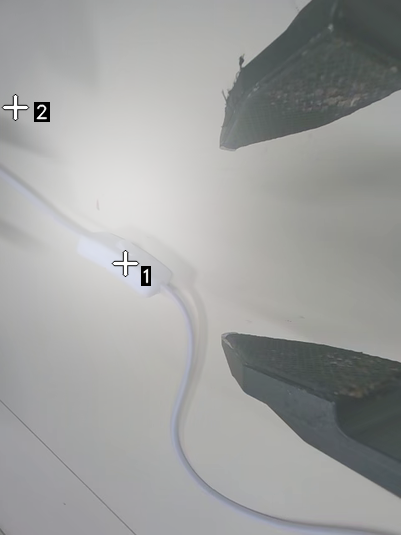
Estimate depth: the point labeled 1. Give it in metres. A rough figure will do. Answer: The point labeled 1 lies at roughly 0.19 metres from the camera.
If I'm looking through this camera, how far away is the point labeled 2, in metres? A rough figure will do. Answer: The estimated depth of the point labeled 2 from the camera is 0.24 metres.
